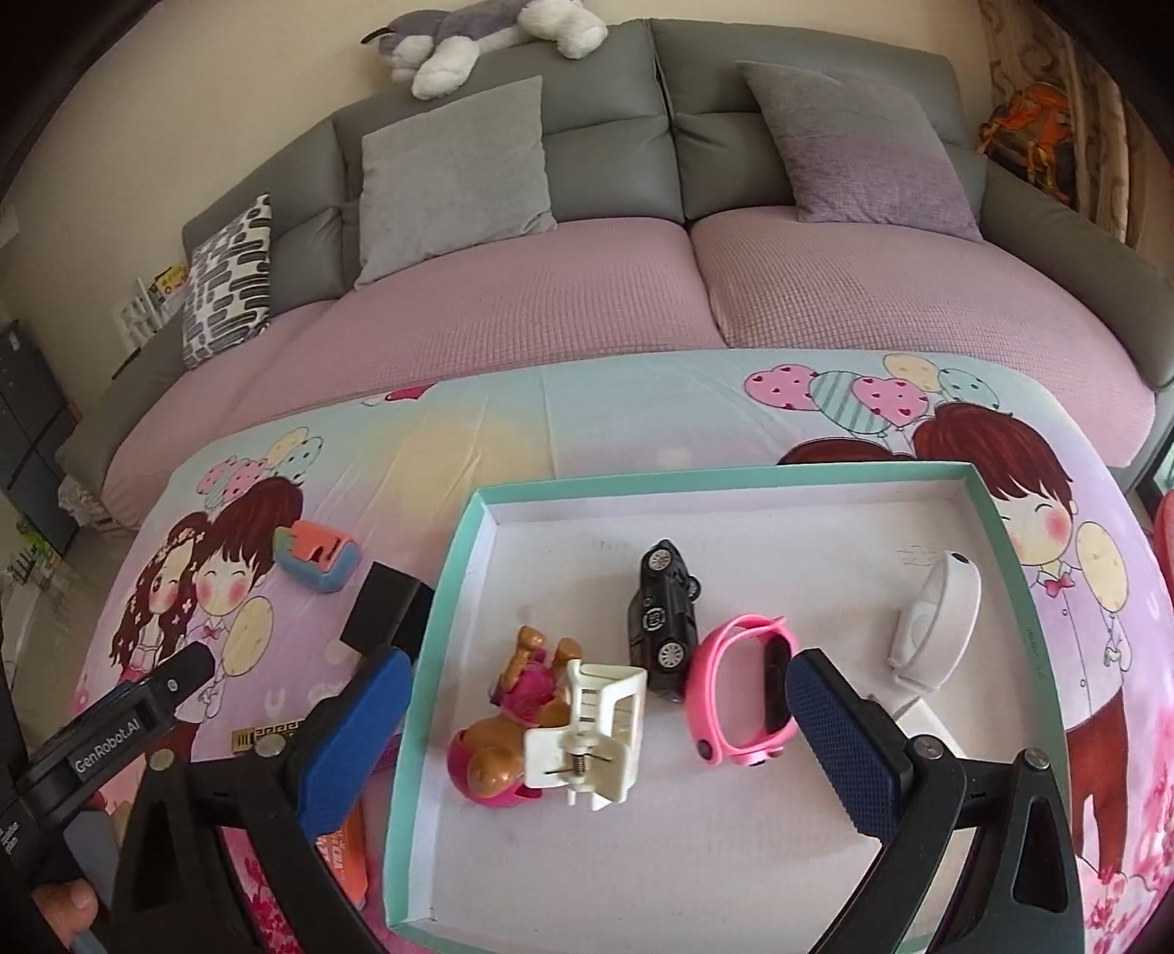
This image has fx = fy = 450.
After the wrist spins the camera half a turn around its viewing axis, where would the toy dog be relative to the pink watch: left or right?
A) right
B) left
A
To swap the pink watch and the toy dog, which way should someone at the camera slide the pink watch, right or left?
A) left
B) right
A
